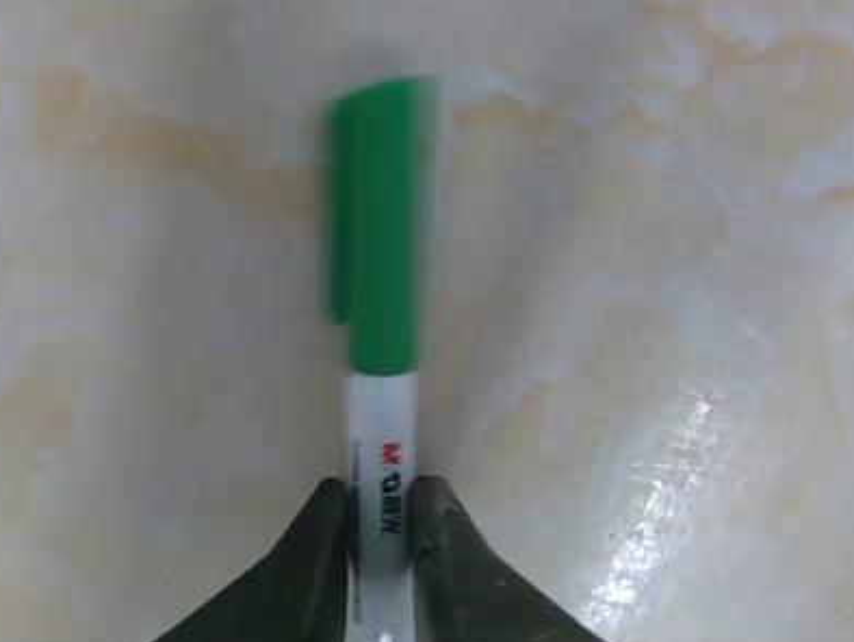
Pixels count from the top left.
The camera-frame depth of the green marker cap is 5 inches.
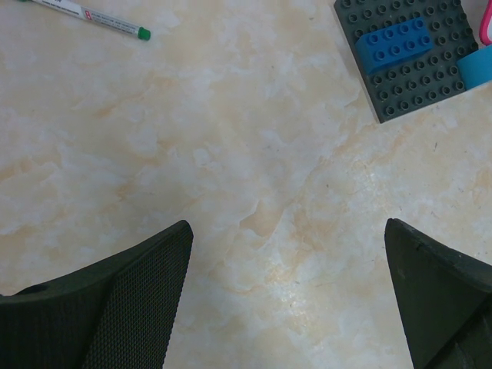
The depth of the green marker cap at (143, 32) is 11 inches.
